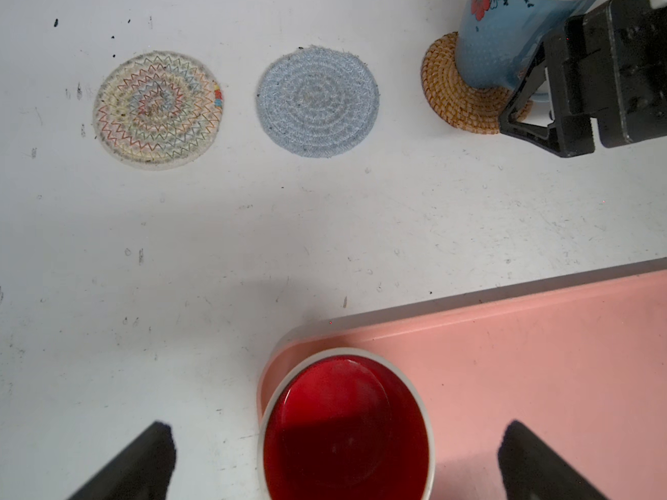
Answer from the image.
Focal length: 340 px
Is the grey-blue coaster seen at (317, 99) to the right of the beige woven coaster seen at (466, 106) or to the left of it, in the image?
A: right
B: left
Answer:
B
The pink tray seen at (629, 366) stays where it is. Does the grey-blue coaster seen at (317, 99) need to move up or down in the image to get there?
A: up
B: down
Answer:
B
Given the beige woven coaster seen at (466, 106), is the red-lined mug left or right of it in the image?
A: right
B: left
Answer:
B
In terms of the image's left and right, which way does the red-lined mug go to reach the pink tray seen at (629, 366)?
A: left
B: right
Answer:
B
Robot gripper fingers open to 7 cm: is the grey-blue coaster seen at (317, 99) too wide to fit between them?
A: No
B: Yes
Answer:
B
